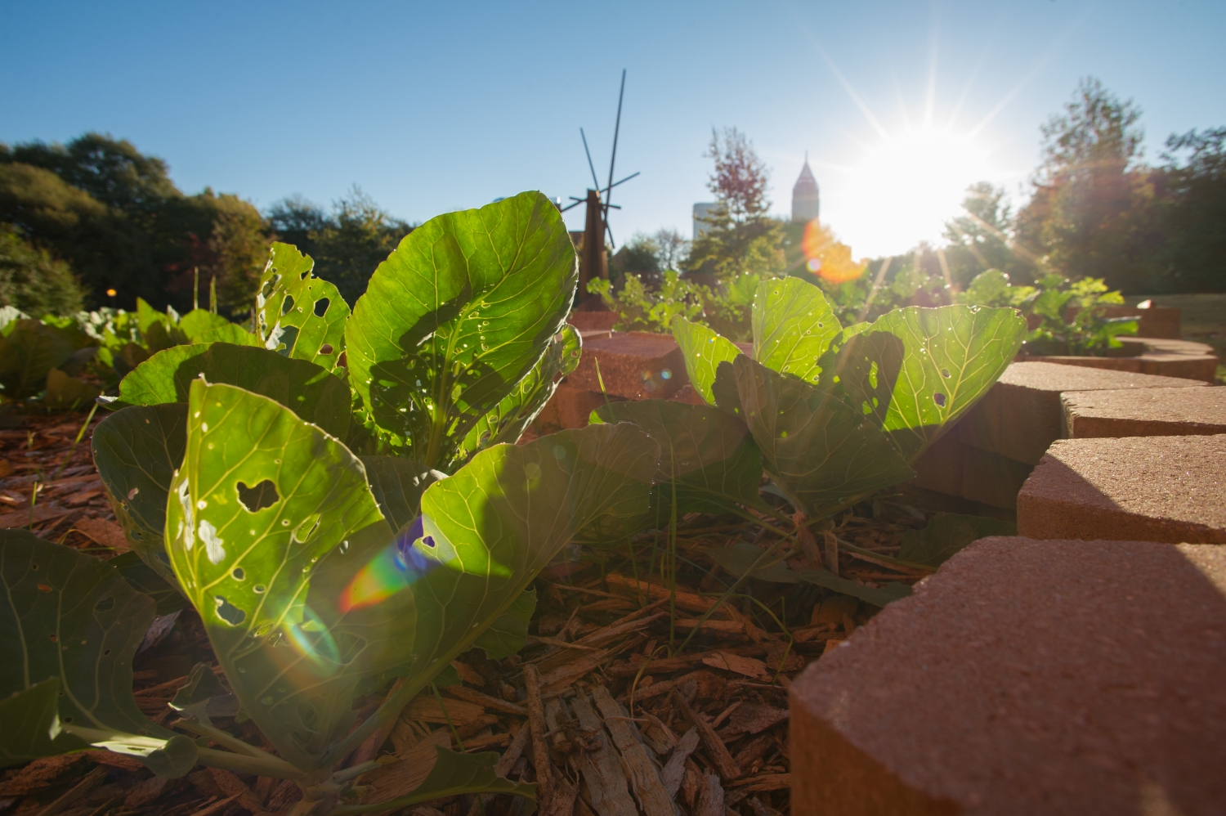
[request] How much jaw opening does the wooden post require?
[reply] 0.11 meters.
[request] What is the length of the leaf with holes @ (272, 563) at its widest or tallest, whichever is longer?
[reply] 0.21 meters.
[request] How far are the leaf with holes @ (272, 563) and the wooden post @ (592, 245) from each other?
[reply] 3.81 meters.
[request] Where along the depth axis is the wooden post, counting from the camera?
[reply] 4.06 meters.
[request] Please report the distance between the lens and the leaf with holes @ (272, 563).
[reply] 0.39 meters.
